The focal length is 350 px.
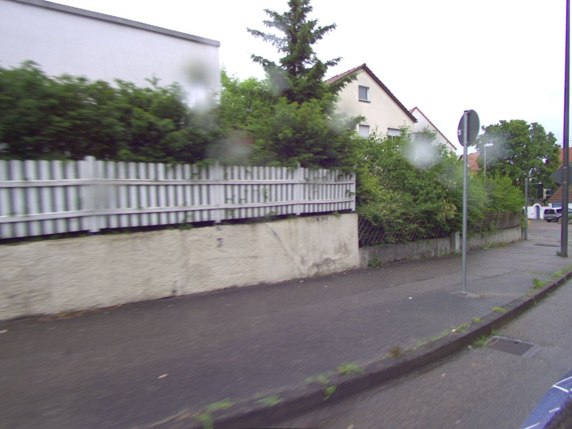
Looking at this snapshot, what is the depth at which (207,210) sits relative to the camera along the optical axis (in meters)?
5.59

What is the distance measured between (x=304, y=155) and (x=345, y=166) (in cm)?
181

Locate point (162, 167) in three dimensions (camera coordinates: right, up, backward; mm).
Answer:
(-1783, 649, -5098)

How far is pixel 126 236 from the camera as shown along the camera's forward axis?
4.75 m

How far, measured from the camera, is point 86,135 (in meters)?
4.71

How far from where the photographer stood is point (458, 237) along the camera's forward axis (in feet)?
38.2

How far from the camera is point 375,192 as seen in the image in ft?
30.2

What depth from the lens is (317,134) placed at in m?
7.53

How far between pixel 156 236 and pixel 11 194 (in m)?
1.73

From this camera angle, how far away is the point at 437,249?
11.0 m

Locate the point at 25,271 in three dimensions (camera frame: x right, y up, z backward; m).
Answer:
(-2.99, -0.63, -4.03)

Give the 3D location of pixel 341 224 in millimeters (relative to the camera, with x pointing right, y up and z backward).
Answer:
(1211, -204, -7754)

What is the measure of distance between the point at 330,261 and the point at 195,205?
3.25 m

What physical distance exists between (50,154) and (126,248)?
145cm

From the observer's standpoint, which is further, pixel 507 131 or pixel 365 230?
pixel 507 131

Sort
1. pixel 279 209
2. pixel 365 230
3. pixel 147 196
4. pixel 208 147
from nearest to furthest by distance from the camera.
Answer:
pixel 147 196 → pixel 208 147 → pixel 279 209 → pixel 365 230

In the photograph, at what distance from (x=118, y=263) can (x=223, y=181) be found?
1967 millimetres

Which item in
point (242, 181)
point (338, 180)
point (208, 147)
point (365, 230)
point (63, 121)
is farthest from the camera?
point (365, 230)

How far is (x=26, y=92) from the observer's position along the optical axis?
4.02m

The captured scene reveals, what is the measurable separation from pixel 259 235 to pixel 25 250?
3345 mm

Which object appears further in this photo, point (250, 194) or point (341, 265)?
point (341, 265)

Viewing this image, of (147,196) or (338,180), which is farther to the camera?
(338,180)

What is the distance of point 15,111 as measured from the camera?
398 centimetres
